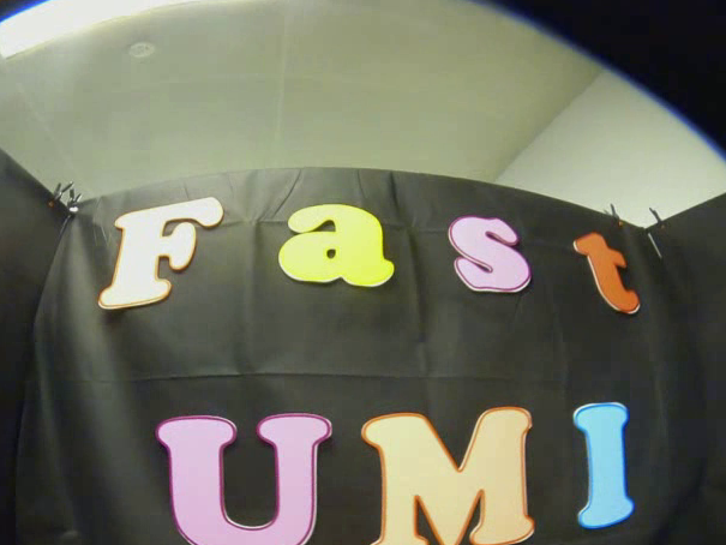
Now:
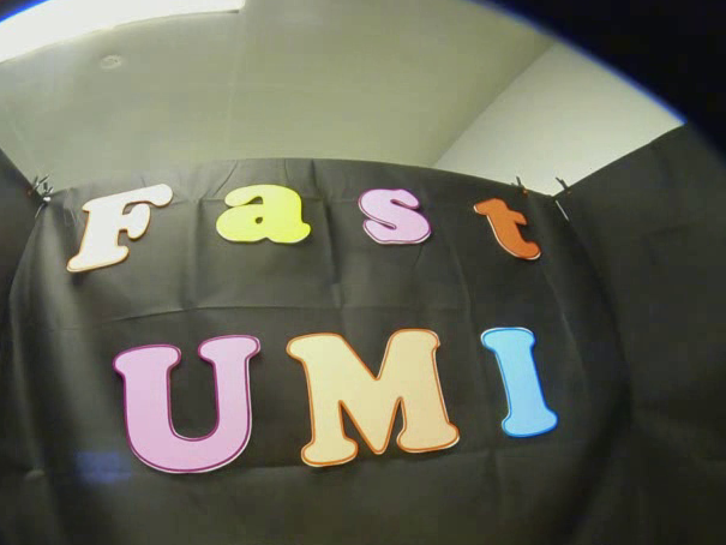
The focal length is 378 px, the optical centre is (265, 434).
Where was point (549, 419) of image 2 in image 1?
[625, 508]
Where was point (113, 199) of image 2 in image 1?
[151, 215]
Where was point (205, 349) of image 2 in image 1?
[266, 429]
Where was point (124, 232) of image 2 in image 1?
[165, 260]
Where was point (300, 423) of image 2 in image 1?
[369, 516]
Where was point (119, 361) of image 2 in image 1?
[163, 431]
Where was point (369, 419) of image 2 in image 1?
[444, 515]
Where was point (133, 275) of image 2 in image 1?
[178, 320]
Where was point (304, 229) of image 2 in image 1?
[386, 269]
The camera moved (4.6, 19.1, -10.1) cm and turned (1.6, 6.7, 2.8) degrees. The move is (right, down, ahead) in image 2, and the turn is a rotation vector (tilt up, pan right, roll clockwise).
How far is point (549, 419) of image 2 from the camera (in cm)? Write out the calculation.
In image 1: (625, 508)
Lens distortion: too large to triangulate
Estimated depth ≈ 69.5 cm
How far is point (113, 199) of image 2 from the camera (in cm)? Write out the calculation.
In image 1: (151, 215)
Lens distortion: too large to triangulate
Estimated depth ≈ 77.5 cm
